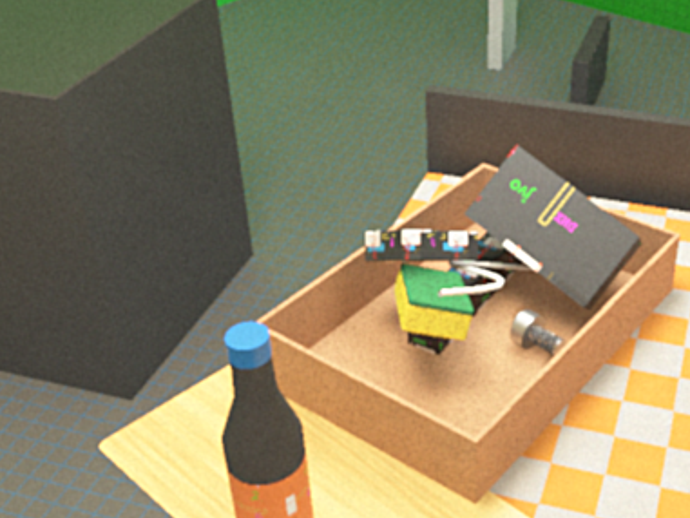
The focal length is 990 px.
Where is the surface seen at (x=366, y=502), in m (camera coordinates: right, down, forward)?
(0.020, 0.210, 0.862)

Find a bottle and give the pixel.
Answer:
(267, 464)

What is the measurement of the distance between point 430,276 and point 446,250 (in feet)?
0.11

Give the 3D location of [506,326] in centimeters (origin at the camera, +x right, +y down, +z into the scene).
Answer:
(17.1, 7.2, 103.6)

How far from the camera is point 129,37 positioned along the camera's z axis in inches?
81.56

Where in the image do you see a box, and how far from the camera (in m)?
[553, 227], 0.999 m

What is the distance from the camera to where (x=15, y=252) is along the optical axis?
7.005ft

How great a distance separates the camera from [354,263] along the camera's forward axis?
1038 millimetres

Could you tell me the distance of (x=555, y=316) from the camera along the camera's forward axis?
1045 mm

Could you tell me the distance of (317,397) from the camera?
0.94 meters

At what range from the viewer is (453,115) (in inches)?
50.60

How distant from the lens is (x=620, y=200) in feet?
4.13

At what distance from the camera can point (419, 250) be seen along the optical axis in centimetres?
96.6
